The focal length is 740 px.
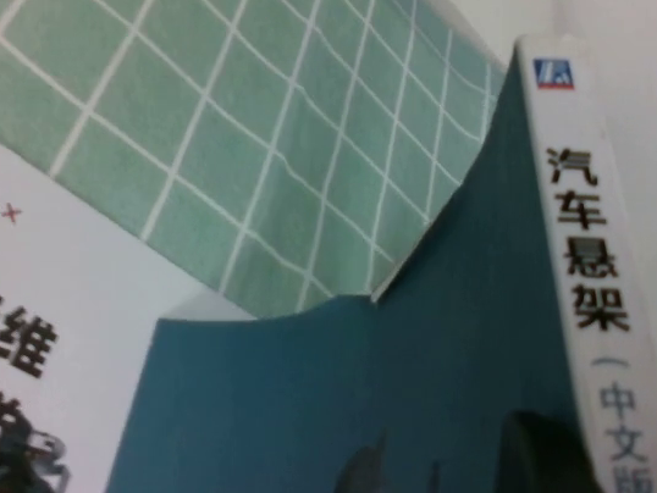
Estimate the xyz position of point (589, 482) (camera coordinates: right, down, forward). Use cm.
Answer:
(3.2, 2.9, 9.2)

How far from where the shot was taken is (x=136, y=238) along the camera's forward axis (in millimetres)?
237

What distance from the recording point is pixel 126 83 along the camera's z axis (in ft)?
0.844

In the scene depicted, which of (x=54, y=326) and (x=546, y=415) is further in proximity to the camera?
(x=54, y=326)

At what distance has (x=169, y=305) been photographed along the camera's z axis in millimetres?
239

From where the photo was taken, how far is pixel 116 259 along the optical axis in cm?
22.9

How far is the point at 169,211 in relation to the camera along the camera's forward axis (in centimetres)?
25.3

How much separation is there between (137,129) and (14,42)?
47 millimetres

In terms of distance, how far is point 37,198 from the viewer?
215 mm

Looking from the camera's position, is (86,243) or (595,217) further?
(86,243)

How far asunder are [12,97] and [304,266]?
128 mm

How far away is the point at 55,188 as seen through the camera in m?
0.221

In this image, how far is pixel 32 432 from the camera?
19.0 cm

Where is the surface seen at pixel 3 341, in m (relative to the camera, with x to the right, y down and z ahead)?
(-0.086, 0.025, 0.192)

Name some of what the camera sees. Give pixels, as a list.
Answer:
- back cover [402, 386]

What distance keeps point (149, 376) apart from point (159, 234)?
4.9cm

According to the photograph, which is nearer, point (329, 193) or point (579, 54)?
point (579, 54)

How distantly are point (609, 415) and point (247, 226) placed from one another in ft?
0.646
